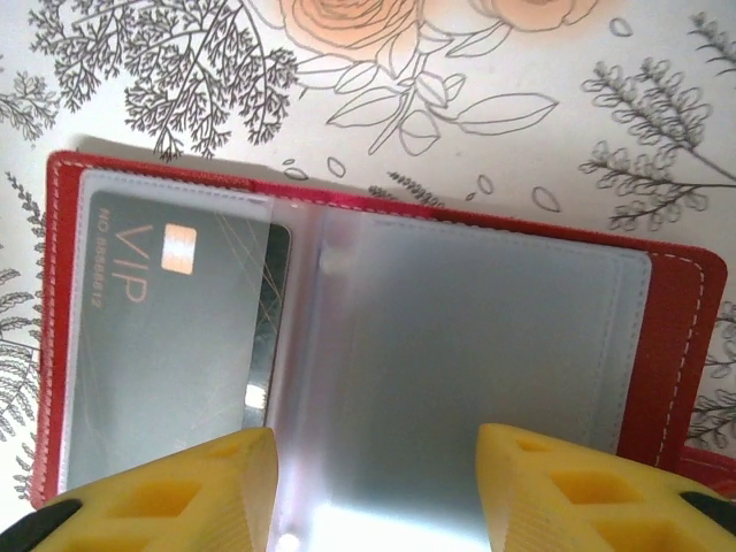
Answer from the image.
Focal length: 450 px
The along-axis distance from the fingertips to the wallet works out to 16 millimeters.
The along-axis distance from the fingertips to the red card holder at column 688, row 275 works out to 10 millimeters.
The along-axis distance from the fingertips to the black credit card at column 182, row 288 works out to 28 millimeters.
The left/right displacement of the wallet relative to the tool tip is 1 millimeter left.
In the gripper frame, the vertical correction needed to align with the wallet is 19 millimeters up.
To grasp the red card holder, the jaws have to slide right.
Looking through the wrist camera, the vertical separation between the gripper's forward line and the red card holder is 34 millimeters up.
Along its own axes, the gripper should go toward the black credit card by 47 millimeters left and 23 millimeters up.
